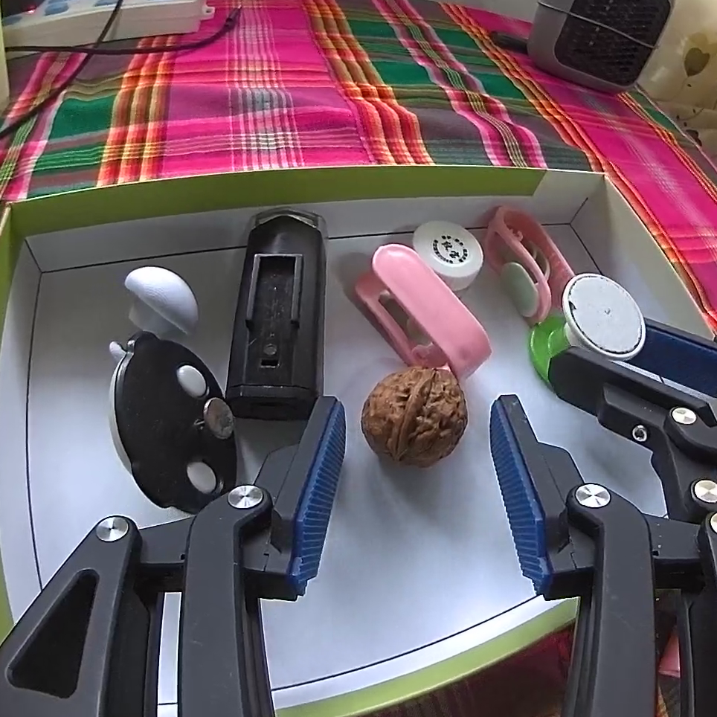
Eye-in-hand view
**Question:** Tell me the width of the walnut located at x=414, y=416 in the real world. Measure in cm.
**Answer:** 3 centimeters or so.

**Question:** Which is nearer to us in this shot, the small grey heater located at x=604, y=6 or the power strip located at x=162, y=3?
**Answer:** The power strip is closest.

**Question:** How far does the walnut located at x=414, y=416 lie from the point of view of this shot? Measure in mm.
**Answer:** Somewhere near 116 millimeters.

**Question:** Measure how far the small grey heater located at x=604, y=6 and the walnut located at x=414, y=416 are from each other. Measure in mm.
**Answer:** I get 358 millimeters.

